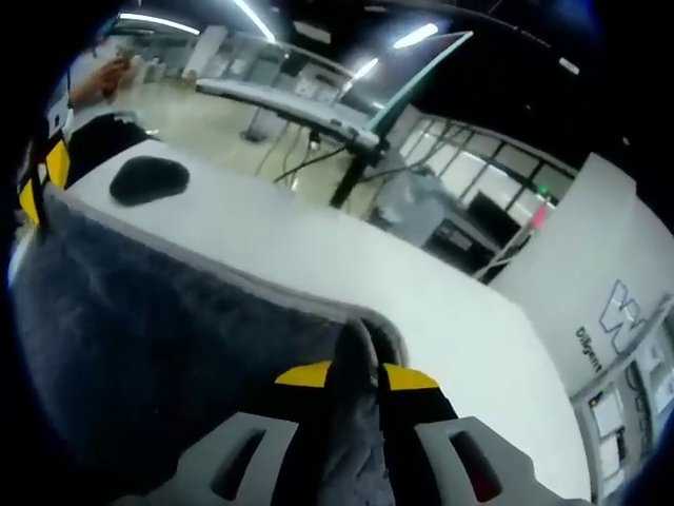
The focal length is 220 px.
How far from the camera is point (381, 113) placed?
24.4 centimetres

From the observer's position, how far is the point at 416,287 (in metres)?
0.308

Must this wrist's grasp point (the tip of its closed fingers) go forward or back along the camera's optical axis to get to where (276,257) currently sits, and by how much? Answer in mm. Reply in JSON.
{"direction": "forward", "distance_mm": 73}

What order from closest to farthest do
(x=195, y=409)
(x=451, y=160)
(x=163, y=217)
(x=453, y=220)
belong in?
(x=195, y=409), (x=163, y=217), (x=453, y=220), (x=451, y=160)

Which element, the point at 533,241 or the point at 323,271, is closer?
the point at 323,271

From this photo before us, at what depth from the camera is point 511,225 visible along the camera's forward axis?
7.934 ft

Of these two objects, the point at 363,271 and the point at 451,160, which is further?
the point at 451,160

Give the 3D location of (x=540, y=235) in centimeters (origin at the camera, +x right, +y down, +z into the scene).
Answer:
(204.8, -29.3, 177.3)

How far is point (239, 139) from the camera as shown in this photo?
245.5 centimetres

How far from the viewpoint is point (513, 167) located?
2721 millimetres

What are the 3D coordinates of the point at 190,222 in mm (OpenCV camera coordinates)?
(-150, -37, 165)

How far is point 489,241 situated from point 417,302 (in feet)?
7.209

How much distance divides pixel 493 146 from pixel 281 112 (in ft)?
14.335

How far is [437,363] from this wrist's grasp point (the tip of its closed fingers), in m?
0.126

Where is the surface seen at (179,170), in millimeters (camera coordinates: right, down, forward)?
(-190, -102, 176)

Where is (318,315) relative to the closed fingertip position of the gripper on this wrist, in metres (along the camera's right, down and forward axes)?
(-0.035, -0.018, 0.027)

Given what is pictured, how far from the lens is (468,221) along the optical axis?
1.868 meters

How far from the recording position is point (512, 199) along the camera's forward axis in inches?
106.78

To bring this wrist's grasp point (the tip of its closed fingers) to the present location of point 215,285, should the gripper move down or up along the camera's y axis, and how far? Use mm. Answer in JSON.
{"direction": "up", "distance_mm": 40}

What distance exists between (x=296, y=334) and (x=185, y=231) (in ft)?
0.443

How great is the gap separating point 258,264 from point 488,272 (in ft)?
8.616

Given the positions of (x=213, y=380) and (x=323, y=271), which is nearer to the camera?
(x=213, y=380)

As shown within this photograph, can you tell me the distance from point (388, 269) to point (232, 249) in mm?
199

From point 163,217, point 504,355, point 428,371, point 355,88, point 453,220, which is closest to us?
point 163,217

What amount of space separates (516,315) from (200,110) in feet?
13.957

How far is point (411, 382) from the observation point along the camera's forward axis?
8.4 cm

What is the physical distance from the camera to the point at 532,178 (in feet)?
7.916
